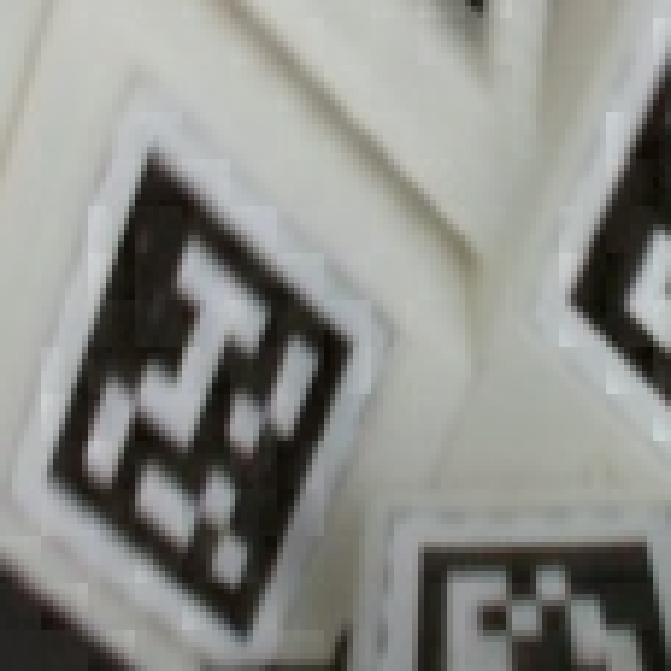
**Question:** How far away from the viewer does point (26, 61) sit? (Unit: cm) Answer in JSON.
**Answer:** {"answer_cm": 7.5}

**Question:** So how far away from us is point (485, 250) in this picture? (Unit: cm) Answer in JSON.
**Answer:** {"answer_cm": 8.0}

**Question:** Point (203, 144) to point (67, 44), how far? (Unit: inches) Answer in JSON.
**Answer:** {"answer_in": 0.4}

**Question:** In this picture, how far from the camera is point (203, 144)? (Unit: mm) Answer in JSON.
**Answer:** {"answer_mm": 76}

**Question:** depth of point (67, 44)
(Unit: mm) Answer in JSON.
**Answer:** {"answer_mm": 74}

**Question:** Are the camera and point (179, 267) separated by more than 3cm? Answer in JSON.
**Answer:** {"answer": true}

